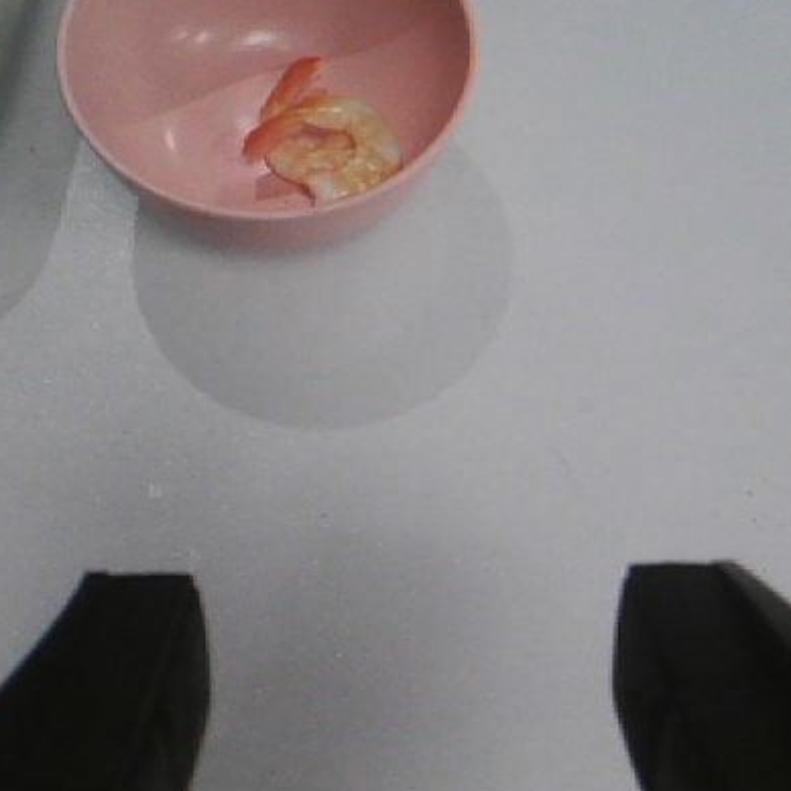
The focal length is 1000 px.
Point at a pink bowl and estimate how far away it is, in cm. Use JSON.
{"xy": [188, 19], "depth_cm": 35.9}
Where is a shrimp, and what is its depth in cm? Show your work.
Position in the image: (328, 143)
Endpoints: (280, 176), (379, 116)
Size in the image = sqrt((379 - 280)^2 + (176 - 116)^2) = 116 px
Real size: about 4.1 cm
Distance = focal length * real size / size in the image = 1000 * 4.1 / 116 = 35.3 cm
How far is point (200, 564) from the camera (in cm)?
31.6
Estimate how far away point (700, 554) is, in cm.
32.4
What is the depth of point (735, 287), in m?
0.362
